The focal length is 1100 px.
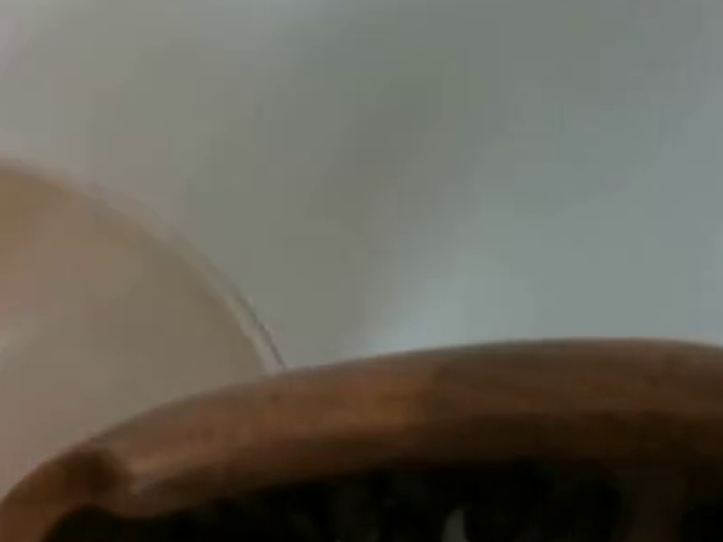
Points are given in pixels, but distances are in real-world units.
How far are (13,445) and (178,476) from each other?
0.26 meters

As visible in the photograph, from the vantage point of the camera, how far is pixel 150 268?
336 mm

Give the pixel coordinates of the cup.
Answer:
[507,401]

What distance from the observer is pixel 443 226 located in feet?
1.09

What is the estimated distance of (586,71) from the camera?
32.8 cm

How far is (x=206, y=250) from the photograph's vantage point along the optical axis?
33.5cm

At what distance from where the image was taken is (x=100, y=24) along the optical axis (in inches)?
13.12

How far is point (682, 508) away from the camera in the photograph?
109 mm

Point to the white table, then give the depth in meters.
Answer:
(543, 53), 0.329 meters

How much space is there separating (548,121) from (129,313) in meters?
0.14

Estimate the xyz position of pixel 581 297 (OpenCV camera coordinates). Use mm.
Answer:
(66, 8, 331)

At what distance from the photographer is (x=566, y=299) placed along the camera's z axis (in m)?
0.33

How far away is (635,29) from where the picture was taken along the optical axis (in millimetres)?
327

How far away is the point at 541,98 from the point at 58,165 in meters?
0.15

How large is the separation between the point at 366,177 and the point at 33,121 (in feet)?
0.33

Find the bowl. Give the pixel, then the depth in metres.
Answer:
(2,324), 0.336 metres

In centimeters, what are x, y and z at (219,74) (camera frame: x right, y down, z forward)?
(-4.2, -5.9, 33.3)
